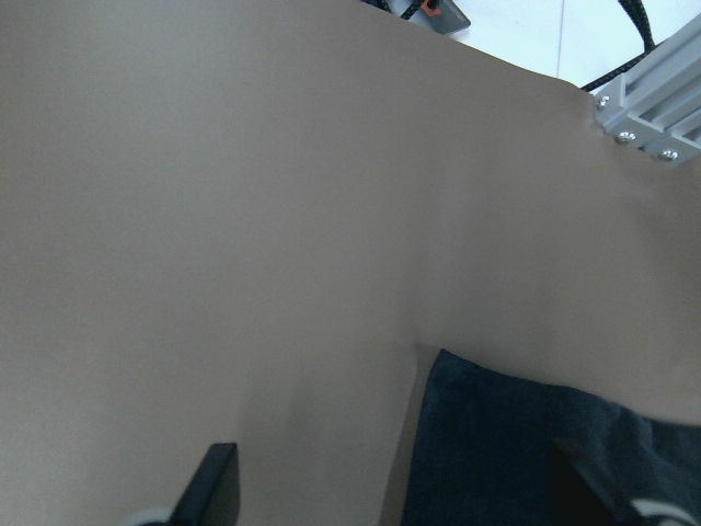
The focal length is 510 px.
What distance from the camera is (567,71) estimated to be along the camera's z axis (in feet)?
1.404

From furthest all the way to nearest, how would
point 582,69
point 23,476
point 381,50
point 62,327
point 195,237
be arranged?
point 582,69
point 381,50
point 195,237
point 62,327
point 23,476

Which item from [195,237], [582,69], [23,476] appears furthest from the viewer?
[582,69]

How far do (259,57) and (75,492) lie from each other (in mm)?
212

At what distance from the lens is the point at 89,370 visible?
7.64 inches

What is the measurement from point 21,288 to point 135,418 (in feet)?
0.223

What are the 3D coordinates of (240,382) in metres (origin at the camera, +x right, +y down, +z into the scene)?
(-0.045, 0.048, 0.208)

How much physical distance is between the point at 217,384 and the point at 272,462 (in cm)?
3.8

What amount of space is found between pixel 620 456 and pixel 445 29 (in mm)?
305

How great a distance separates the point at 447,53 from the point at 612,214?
13.7 centimetres

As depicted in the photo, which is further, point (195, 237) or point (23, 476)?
point (195, 237)

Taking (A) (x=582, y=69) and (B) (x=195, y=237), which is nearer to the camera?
(B) (x=195, y=237)

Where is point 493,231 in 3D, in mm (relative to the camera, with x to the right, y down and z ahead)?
(77, -18, 275)

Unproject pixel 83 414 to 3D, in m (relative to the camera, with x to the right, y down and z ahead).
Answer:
(-0.099, 0.055, 0.188)

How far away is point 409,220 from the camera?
0.261 m

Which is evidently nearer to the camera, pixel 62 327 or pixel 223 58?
pixel 62 327

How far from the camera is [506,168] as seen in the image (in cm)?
29.0

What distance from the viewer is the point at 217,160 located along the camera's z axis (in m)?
0.241

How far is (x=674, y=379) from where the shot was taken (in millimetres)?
275

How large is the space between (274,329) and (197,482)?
4.16 inches

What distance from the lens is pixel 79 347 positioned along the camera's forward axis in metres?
0.196

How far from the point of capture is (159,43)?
250mm

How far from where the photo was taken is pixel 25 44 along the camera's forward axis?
23.0cm
